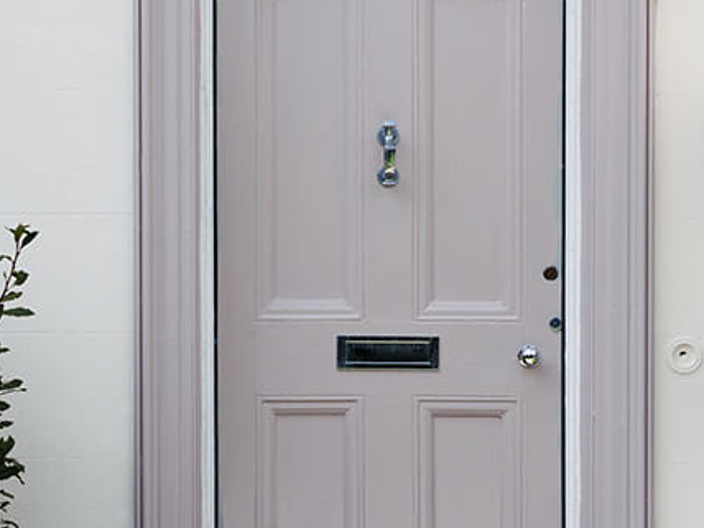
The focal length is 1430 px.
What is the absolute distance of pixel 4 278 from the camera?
407cm

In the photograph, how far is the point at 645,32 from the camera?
4030mm

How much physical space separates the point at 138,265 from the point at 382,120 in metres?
0.84

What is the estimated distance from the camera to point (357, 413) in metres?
4.29

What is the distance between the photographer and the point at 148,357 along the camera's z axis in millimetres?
4070

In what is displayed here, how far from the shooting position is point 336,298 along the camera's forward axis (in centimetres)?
428

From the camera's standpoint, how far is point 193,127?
13.4 ft

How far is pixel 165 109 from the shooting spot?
4.09 meters

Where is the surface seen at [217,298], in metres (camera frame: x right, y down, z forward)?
(-0.40, 0.10, 4.27)

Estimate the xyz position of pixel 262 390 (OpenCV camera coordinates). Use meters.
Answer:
(-0.27, 0.38, 4.28)

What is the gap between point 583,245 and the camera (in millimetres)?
4107

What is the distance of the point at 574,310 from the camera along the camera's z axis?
4.19 m

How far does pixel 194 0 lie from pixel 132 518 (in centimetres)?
149

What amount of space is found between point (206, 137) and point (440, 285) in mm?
820

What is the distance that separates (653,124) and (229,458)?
5.19 ft

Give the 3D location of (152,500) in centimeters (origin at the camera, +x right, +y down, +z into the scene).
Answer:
(-57, 68, 408)
